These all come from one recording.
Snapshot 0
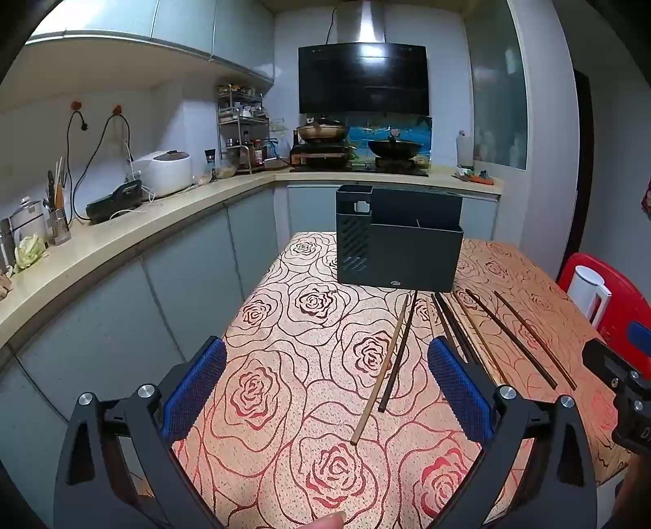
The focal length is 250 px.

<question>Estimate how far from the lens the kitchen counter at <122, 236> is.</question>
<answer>17.2 inches</answer>
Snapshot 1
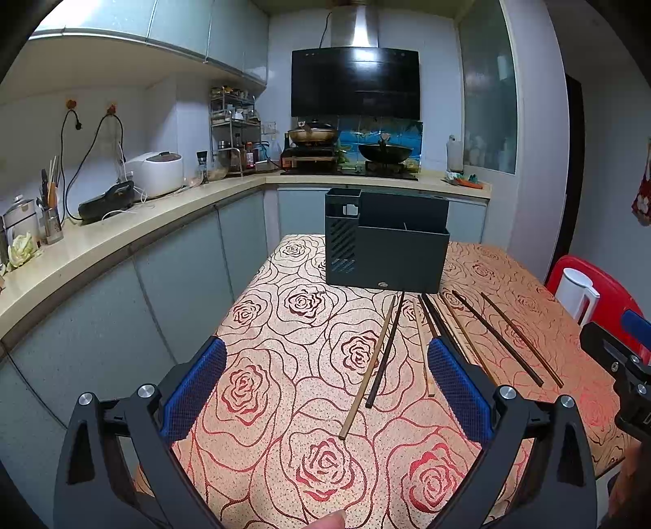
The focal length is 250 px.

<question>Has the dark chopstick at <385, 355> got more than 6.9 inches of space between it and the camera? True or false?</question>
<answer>true</answer>
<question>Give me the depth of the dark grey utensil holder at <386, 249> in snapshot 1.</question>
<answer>15.9 inches</answer>
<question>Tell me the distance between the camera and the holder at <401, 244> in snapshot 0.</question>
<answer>15.2 inches</answer>
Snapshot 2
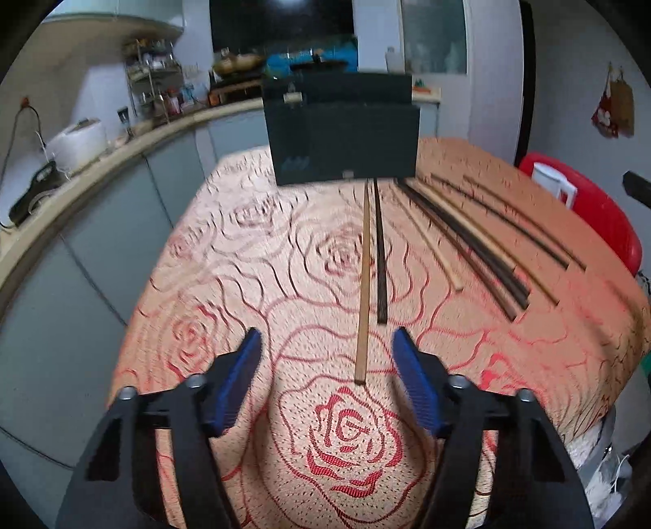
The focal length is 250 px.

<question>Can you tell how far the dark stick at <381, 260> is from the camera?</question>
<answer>8.3 inches</answer>
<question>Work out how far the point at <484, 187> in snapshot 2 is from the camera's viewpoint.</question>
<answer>12.9 inches</answer>
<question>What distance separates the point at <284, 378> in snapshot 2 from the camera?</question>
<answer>5.6 inches</answer>
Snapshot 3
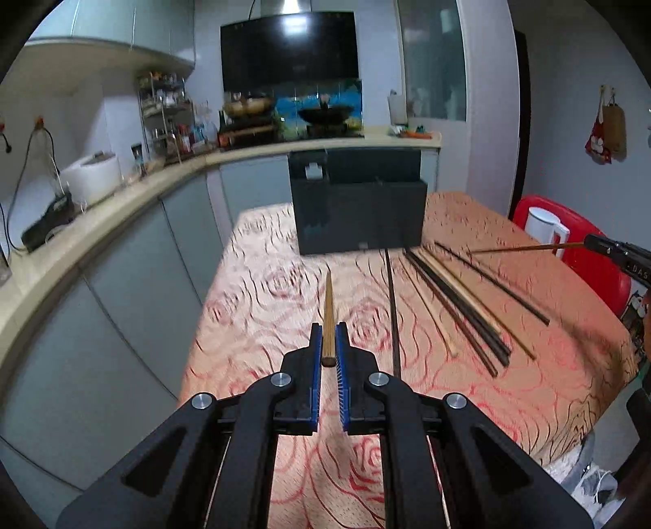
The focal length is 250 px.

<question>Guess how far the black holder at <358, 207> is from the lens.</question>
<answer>14.4 inches</answer>
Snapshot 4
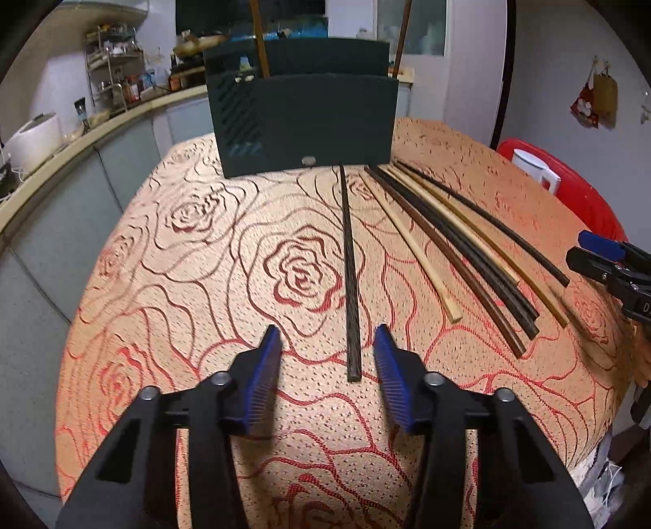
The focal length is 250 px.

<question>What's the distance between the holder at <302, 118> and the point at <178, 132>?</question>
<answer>39.1 inches</answer>
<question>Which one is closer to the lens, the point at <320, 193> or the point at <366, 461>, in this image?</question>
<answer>the point at <366, 461></answer>
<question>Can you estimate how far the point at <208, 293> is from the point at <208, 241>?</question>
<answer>2.2 inches</answer>
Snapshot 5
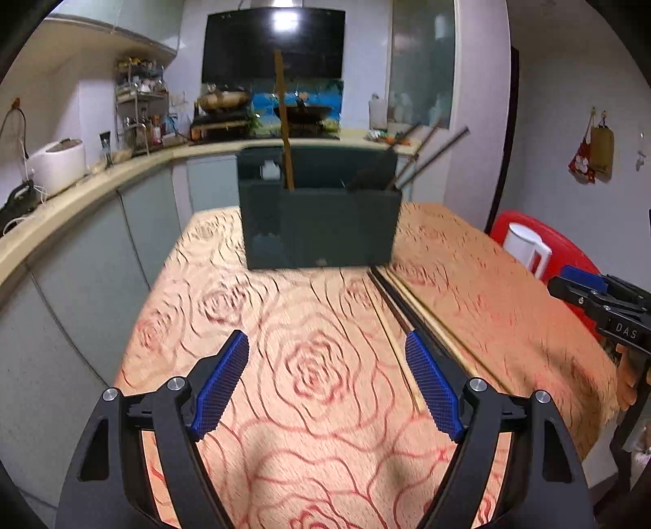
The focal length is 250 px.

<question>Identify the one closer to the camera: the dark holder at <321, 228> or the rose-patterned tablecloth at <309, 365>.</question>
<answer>the rose-patterned tablecloth</answer>
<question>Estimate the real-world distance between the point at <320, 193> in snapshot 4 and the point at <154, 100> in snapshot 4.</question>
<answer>43.4 inches</answer>
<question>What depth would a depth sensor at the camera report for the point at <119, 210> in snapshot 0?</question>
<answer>28.1 inches</answer>
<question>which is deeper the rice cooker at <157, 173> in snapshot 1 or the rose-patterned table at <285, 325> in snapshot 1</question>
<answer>the rice cooker</answer>
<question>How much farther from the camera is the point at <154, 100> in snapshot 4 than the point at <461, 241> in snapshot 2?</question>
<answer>19.2 inches</answer>
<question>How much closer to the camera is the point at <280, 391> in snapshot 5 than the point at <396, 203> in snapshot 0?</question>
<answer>8.0 inches</answer>
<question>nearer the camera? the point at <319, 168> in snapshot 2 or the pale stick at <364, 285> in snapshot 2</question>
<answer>the pale stick at <364, 285> in snapshot 2</answer>
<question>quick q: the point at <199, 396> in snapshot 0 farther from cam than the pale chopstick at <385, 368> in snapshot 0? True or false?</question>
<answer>false</answer>
